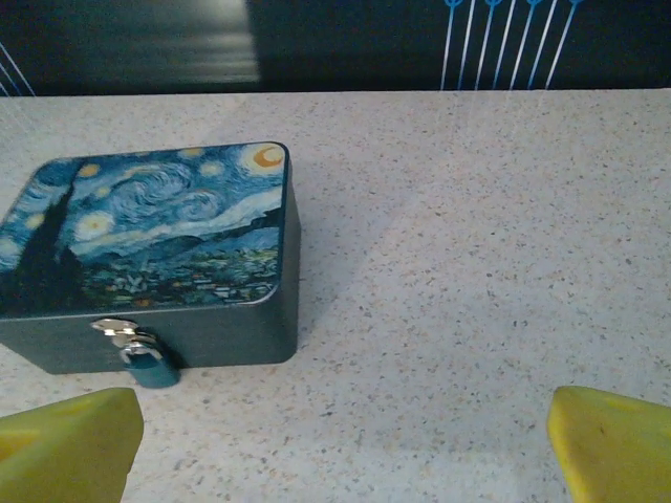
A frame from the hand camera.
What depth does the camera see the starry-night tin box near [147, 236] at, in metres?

About 0.231 metres

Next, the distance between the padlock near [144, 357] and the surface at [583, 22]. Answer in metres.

About 0.471 metres

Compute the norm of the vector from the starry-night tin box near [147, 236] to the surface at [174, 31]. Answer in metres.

About 0.316 metres

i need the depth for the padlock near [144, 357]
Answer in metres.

About 0.232 metres

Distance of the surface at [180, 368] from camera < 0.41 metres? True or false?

True

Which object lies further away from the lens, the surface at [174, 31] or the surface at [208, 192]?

The surface at [174, 31]

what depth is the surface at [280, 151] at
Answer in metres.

About 0.269 metres

